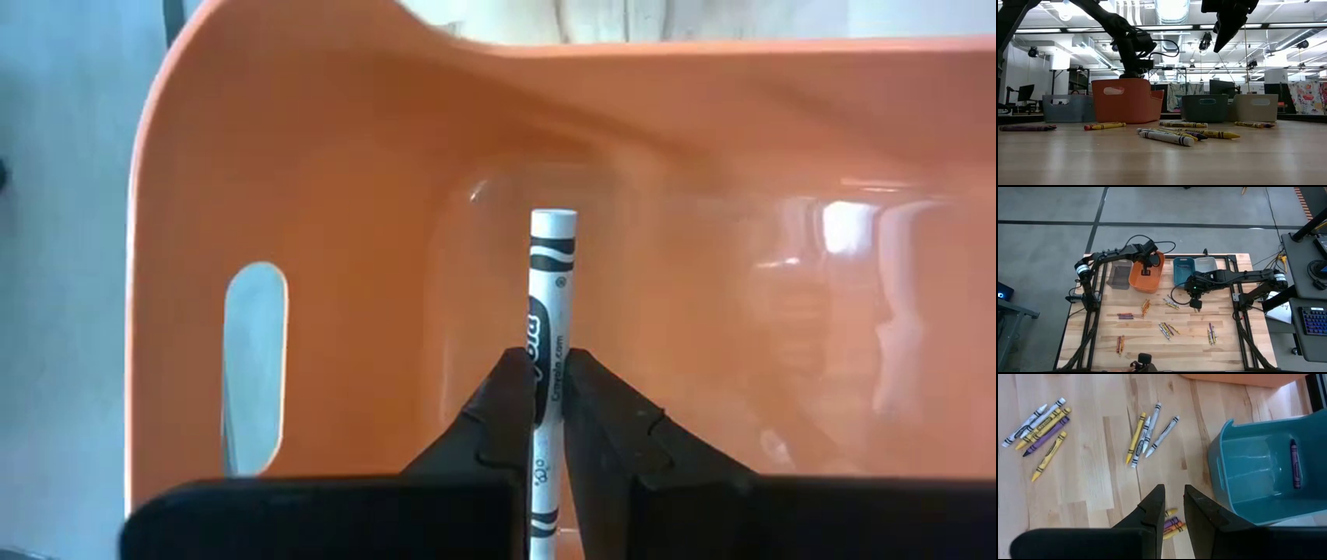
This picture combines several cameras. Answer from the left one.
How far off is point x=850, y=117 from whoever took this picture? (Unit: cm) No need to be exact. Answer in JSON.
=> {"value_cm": 13}
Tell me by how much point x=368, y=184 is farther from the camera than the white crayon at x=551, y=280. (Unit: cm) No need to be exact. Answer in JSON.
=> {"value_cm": 6}
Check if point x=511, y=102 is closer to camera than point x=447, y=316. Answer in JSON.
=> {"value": true}
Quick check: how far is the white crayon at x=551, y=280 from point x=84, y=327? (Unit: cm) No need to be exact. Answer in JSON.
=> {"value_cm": 199}
